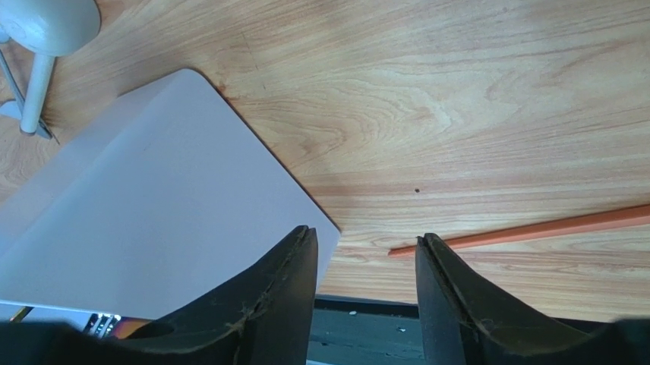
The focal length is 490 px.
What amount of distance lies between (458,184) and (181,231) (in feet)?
0.439

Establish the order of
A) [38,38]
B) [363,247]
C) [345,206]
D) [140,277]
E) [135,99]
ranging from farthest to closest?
1. [363,247]
2. [345,206]
3. [135,99]
4. [38,38]
5. [140,277]

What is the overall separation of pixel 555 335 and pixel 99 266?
187 millimetres

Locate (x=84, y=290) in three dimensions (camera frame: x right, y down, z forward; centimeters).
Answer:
(-9.4, 4.2, 20.1)

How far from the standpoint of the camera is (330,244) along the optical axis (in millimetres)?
312

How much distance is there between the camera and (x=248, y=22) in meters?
0.214

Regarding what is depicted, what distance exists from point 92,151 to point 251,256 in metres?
0.091

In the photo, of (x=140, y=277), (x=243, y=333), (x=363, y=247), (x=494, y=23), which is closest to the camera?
(x=243, y=333)

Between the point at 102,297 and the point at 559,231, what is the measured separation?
203 mm

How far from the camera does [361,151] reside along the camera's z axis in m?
0.249

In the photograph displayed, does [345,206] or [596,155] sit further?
[345,206]

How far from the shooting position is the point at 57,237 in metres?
0.197

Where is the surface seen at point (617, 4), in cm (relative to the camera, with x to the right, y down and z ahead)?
(9.0, -5.4, 14.1)

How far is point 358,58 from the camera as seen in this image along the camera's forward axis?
203mm

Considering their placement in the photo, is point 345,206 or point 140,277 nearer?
point 140,277

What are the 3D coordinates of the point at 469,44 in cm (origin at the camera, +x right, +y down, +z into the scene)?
(5.3, -5.1, 17.5)

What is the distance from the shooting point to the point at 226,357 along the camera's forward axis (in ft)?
0.194

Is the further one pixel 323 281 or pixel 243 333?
pixel 323 281

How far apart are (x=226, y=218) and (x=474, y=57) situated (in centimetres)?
14.5

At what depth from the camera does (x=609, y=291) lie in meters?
0.250

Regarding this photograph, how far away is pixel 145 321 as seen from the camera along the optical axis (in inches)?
8.54

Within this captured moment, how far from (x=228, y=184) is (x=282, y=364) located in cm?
17.4

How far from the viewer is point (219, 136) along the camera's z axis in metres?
0.256
